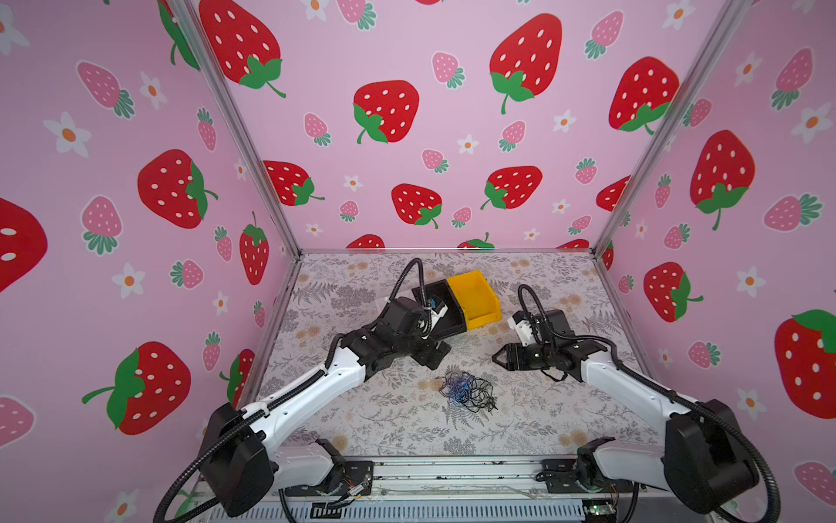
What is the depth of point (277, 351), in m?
0.967
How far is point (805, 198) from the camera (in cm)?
57.0
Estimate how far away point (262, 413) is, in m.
0.426
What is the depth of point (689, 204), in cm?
82.6
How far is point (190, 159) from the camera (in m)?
0.731
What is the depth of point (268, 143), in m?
0.942
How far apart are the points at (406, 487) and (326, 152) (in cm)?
93.1
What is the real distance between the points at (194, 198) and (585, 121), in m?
1.040
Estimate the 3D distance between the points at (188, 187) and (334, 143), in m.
0.398
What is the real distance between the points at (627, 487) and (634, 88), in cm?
99.2
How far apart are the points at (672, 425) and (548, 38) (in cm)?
84.0
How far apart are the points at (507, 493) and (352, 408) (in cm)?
43.7
